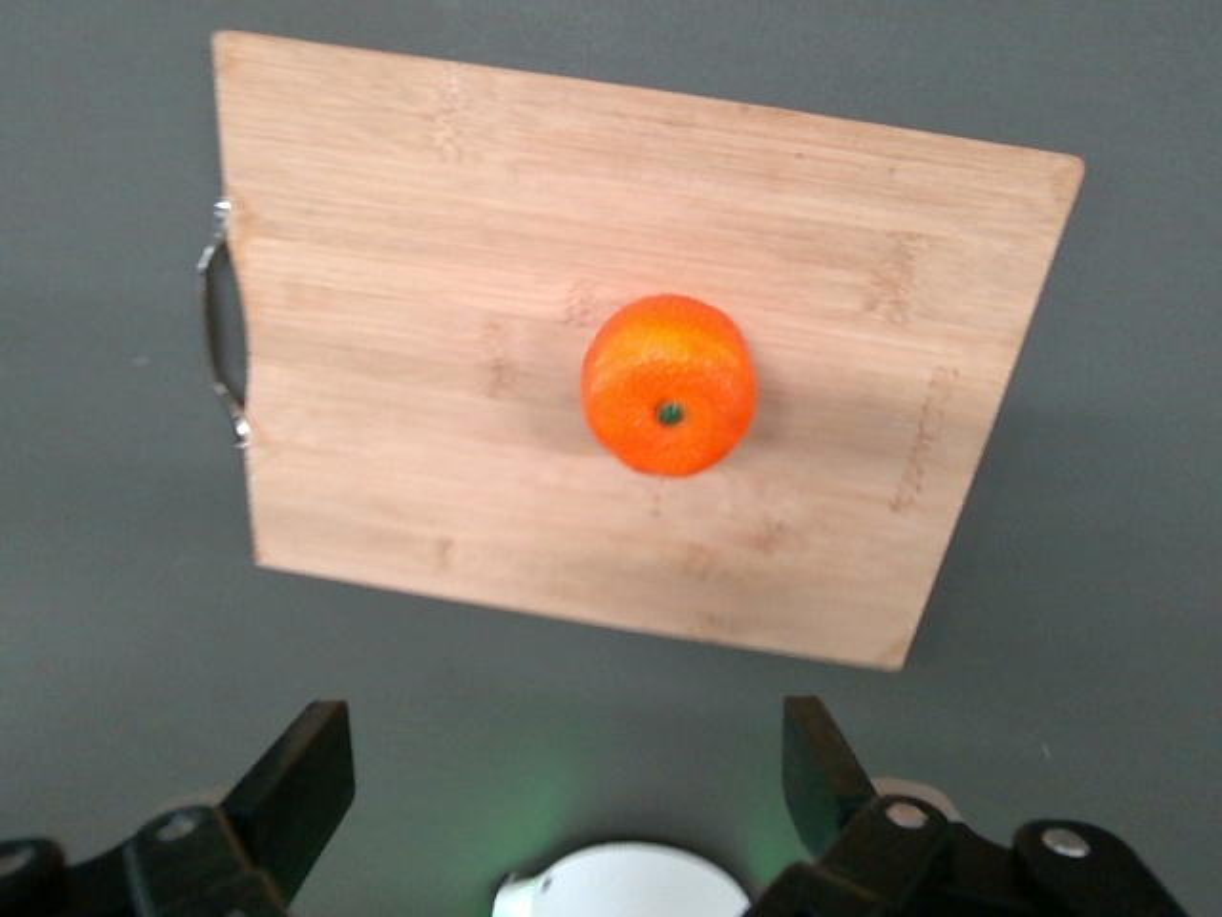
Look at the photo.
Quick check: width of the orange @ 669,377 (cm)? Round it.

Somewhere near 6cm.

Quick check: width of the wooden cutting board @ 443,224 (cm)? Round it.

Somewhere near 33cm.

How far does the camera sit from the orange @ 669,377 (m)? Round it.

Depth: 0.26m.

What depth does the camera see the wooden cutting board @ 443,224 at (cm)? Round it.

It's about 30cm away.

